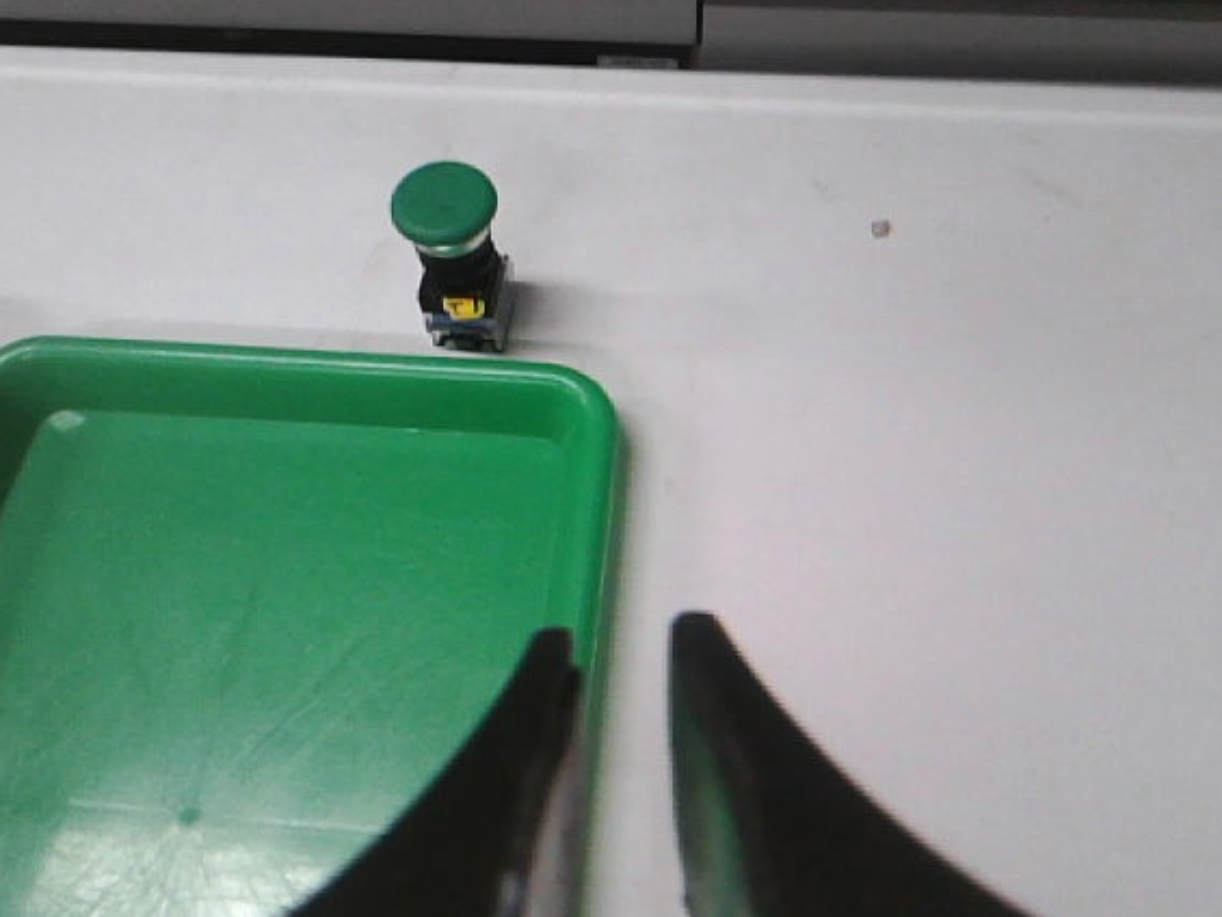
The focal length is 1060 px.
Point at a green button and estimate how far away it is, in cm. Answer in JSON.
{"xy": [444, 200], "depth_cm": 37.7}
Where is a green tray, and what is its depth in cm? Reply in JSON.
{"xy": [243, 582], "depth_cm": 38.8}
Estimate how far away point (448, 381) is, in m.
0.399
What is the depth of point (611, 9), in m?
0.500
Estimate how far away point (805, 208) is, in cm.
46.9
